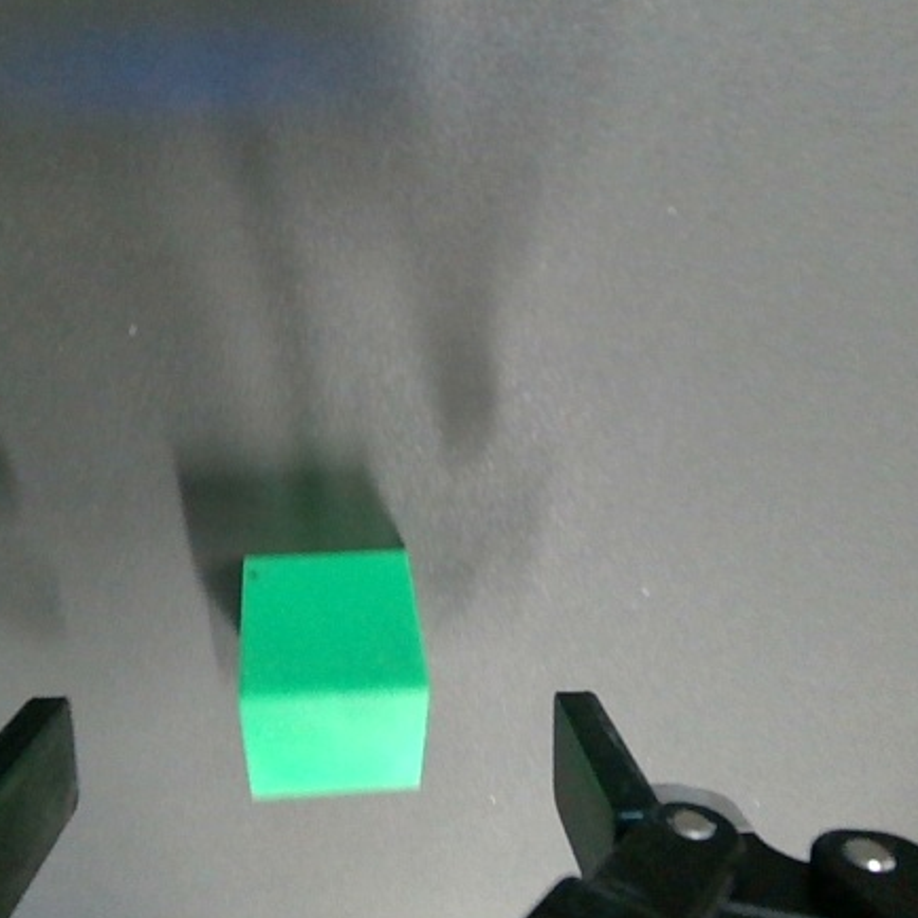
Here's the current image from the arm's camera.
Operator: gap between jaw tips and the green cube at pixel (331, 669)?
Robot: 24 millimeters.
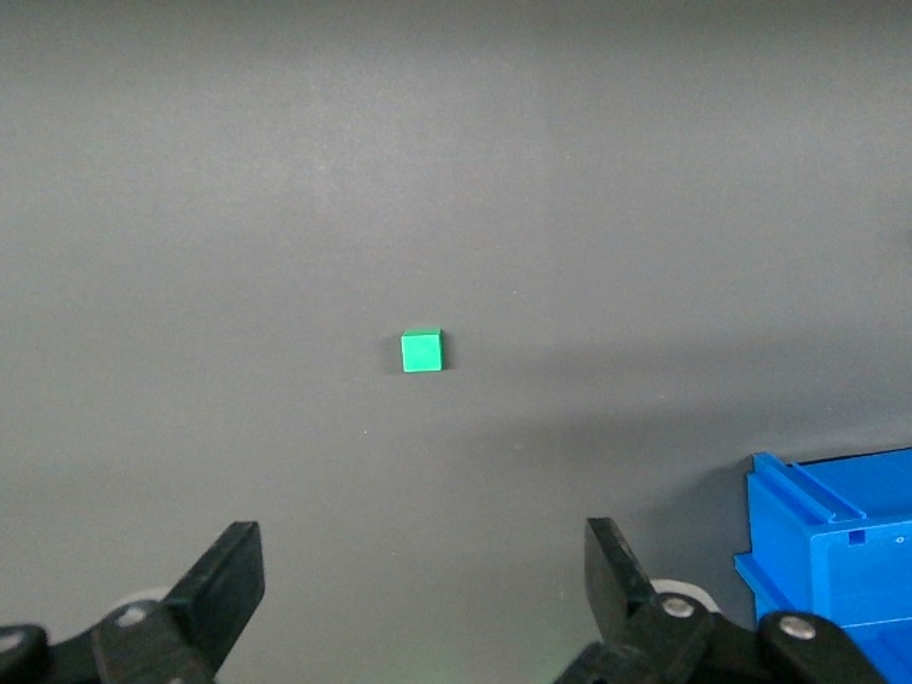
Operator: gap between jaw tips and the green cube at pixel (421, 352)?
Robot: 373 millimeters.
